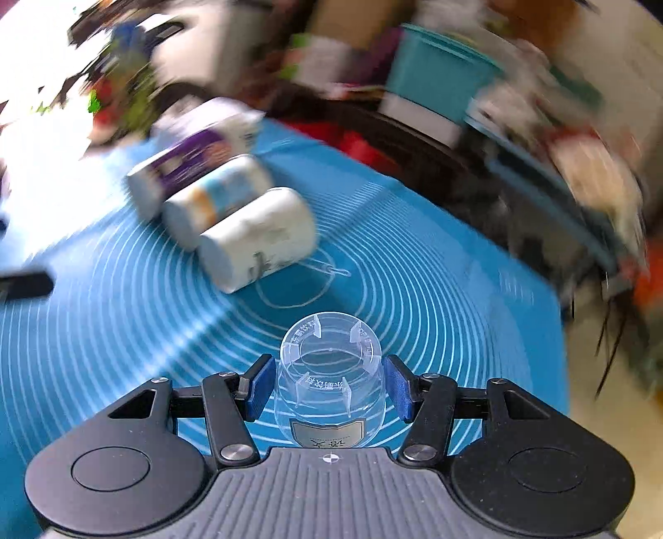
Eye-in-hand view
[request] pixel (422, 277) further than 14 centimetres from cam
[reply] yes
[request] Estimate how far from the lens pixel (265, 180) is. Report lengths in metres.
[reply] 0.253 metres
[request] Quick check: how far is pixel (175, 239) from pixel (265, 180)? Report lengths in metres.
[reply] 0.094 metres
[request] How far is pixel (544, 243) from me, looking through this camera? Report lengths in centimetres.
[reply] 103.8 centimetres
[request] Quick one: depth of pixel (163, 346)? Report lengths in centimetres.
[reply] 17.7 centimetres
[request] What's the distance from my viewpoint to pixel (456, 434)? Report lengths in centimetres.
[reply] 19.8 centimetres
